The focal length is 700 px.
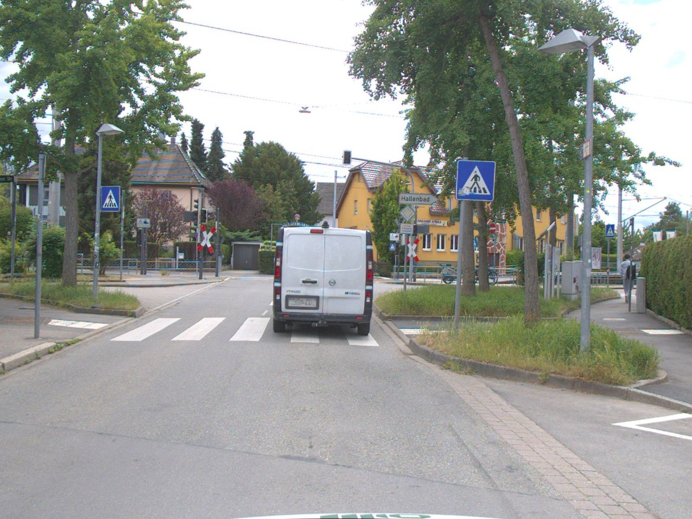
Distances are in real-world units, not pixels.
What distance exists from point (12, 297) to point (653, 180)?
876 inches

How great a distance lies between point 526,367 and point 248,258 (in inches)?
2151

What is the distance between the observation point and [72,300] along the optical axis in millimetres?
16920

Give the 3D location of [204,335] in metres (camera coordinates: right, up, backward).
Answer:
(-2.53, -1.30, -12.46)

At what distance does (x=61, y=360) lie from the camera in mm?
9698

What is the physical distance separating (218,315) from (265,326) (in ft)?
9.42

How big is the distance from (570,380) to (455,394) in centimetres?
160

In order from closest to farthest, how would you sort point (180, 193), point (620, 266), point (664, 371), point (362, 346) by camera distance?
point (664, 371)
point (362, 346)
point (620, 266)
point (180, 193)

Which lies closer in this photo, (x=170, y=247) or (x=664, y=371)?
(x=664, y=371)

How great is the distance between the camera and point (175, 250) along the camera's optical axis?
5457 centimetres

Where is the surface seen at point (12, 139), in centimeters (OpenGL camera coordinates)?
(-927, 318, -1930)

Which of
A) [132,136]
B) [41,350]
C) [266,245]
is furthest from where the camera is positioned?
[266,245]

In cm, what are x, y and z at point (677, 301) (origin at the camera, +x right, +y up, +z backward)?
(691, -83, -1464)

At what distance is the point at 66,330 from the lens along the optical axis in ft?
41.6

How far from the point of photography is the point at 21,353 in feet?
31.3

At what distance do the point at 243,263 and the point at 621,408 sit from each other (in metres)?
56.3

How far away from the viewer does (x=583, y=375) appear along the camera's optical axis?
834 cm

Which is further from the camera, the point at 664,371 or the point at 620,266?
the point at 620,266

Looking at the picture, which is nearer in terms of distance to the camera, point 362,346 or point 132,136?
point 362,346

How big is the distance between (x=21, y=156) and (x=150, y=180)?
49.2 metres

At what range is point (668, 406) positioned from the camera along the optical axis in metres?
7.47

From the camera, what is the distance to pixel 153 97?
21.0 meters

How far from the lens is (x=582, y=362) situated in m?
8.48
